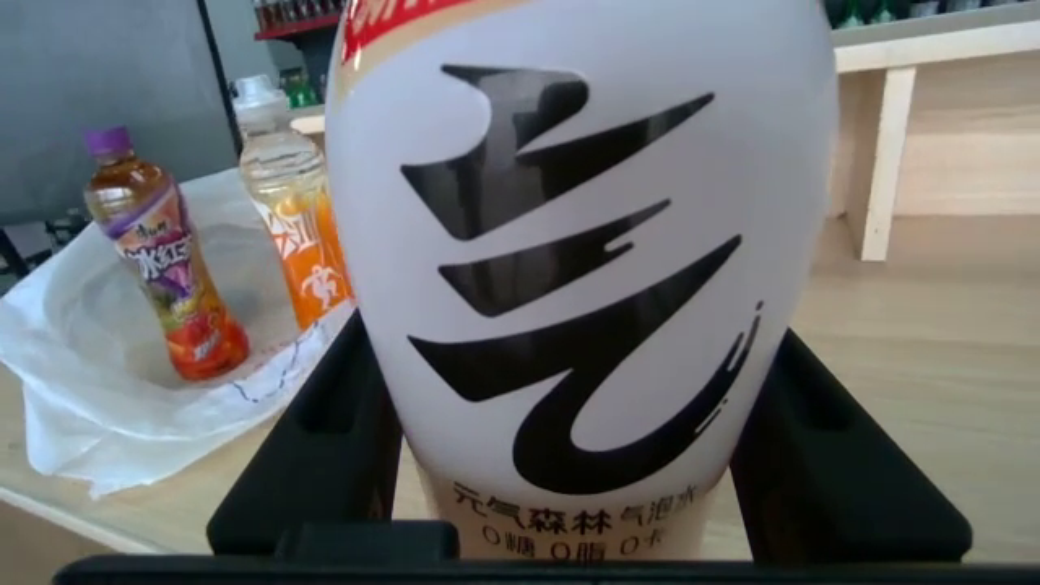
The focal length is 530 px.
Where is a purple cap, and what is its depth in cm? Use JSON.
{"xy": [106, 140], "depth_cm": 41.4}
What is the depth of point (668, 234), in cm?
6.1
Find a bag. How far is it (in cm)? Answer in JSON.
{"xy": [124, 423], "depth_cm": 40.2}
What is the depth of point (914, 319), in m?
0.38
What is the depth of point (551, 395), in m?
0.07
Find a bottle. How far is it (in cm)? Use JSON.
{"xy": [135, 200], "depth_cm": 42.3}
